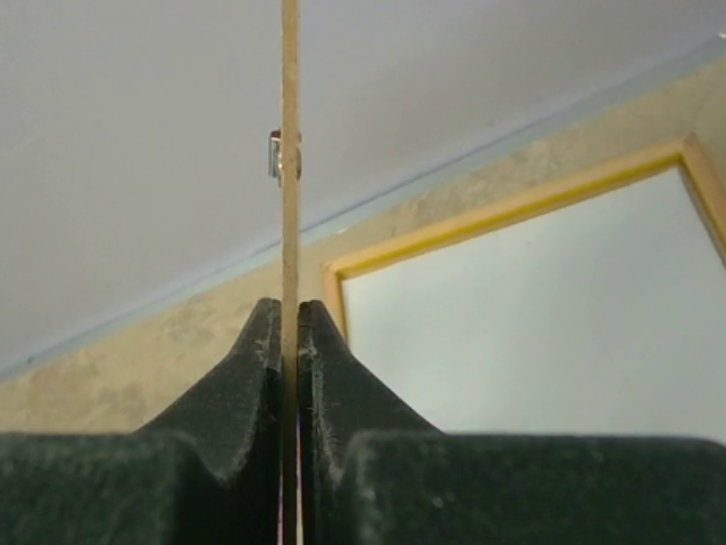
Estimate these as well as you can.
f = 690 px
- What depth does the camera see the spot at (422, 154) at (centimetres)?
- approx. 67.3 centimetres
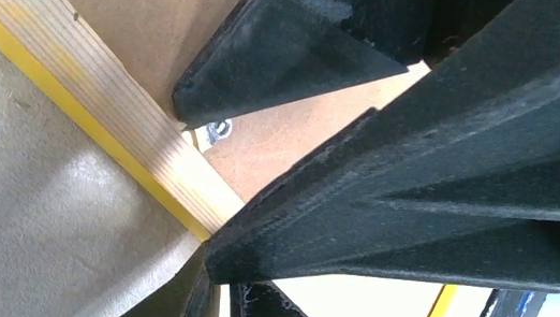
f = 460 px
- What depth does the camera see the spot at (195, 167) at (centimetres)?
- approx. 13.7 centimetres
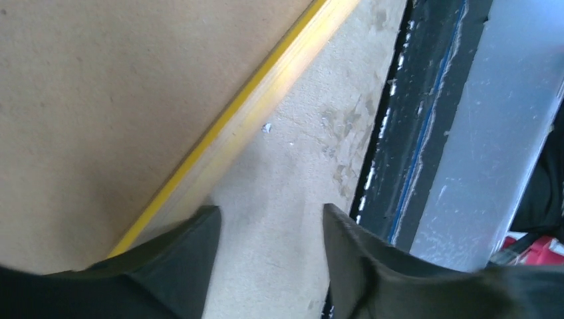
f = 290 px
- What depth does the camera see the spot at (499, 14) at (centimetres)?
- approx. 27.6 centimetres
